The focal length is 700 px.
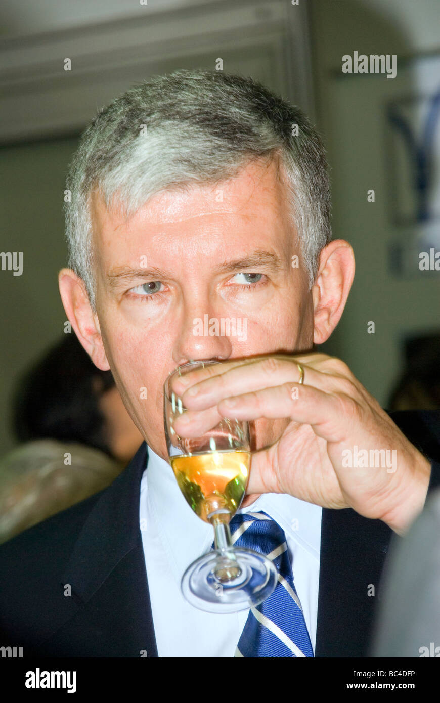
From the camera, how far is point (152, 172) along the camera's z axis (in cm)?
138

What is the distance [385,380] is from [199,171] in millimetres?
2813

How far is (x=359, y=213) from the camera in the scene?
13.0 feet

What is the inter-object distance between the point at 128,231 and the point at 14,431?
3095mm

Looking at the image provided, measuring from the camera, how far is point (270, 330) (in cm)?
143

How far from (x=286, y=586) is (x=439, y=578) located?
786mm

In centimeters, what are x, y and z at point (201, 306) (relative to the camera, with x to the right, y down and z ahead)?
(-4, -8, 130)

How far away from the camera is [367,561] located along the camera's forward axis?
140cm

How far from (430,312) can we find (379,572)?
282cm

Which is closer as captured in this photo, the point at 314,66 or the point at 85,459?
the point at 85,459

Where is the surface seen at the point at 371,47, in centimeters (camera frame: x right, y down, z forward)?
(79, -158, 364)

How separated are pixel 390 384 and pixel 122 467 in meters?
1.65

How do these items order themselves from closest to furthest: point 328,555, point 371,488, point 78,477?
point 371,488
point 328,555
point 78,477

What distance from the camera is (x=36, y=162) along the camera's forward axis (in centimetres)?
420

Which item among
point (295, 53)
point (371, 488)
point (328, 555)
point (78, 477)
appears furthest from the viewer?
point (295, 53)

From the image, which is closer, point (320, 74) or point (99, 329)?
point (99, 329)

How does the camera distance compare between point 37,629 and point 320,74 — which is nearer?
point 37,629

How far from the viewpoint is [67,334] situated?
12.0ft

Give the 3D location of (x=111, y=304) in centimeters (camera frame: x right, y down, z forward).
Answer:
(-23, -10, 146)

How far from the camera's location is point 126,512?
5.16ft

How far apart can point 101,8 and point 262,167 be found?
105 inches

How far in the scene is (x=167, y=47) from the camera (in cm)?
371

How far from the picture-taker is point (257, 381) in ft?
3.34
